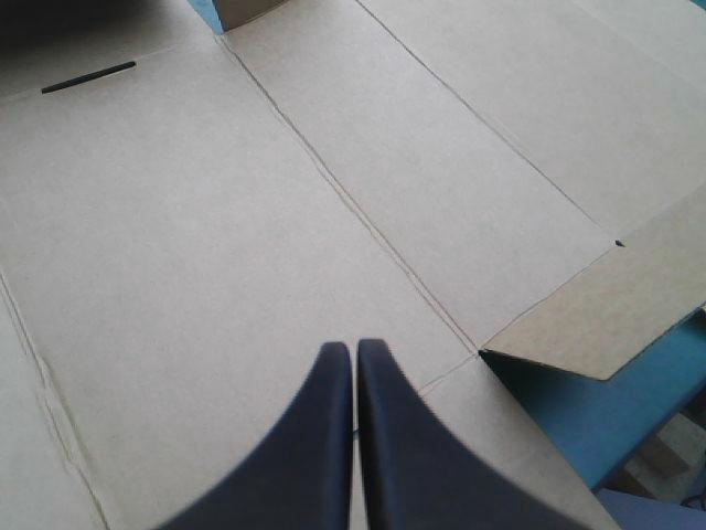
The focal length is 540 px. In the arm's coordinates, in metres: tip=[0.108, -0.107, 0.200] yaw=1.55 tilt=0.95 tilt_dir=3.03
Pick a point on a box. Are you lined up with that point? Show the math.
Box: at (221, 243)
Going straight down, the gripper lands at: (313, 495)
Offset right in the image: about -0.057 m
Offset up in the image: about 0.135 m
Image right, in the arm's axes = (cos(yaw), sin(yaw)) = (cos(1.55), sin(1.55)) = (0.021, 1.000)
Image up, in the arm's axes = (-sin(yaw), cos(yaw)) = (-1.000, 0.021)
Move = offset right * image right + offset up * image up = -0.057 * (0.021, 1.000) + 0.135 * (-1.000, 0.021) = (-0.136, -0.054) m
Target = tip + move = (0.108, -0.107) + (-0.136, -0.054) = (-0.028, -0.161) m
Distance to move = sqrt((-0.136)^2 + (-0.054)^2) = 0.146 m
Lined up (within 0.02 m)? 0.146 >= 0.02, so no
